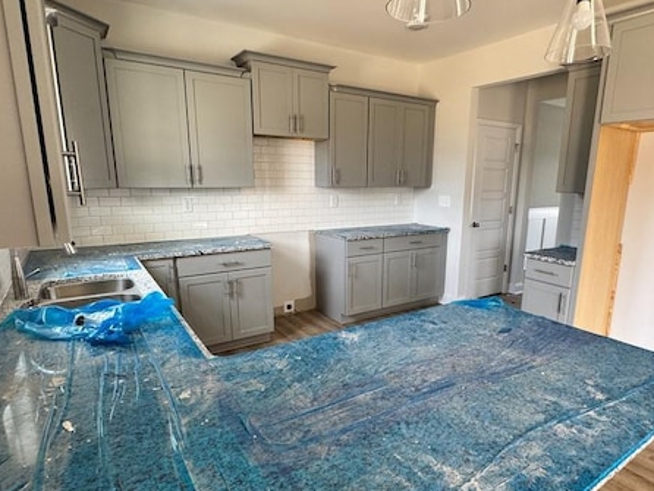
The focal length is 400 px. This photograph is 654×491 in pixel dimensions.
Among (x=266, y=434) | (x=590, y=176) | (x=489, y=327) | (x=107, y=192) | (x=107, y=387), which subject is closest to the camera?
(x=266, y=434)

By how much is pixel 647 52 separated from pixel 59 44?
354 centimetres

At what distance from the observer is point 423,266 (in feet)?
14.5

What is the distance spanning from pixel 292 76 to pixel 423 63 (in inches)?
74.0

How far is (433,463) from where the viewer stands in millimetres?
809

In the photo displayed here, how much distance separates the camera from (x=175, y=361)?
4.34 feet

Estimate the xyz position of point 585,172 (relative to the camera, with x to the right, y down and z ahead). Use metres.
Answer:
(1.94, -0.54, 2.88)

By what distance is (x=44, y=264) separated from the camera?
104 inches

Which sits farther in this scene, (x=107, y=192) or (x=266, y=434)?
(x=107, y=192)

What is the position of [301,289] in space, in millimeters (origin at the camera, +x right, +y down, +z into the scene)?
(-258, 486, 4357)

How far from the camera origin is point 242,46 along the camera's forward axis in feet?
12.4

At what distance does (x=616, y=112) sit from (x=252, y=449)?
2887 millimetres

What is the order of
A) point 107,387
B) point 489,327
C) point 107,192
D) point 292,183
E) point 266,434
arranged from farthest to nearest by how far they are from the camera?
point 292,183, point 107,192, point 489,327, point 107,387, point 266,434

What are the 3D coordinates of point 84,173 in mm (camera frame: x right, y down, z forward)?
(-1609, -471, 2872)

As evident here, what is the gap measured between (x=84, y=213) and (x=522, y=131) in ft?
14.9

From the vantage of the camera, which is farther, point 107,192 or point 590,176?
point 107,192

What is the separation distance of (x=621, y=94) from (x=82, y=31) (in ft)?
11.3

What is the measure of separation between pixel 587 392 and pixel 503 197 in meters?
3.96

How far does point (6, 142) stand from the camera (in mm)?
740

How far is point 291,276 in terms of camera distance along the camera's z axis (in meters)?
4.27

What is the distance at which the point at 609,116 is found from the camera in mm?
2517

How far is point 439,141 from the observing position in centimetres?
459

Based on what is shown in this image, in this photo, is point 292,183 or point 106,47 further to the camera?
point 292,183
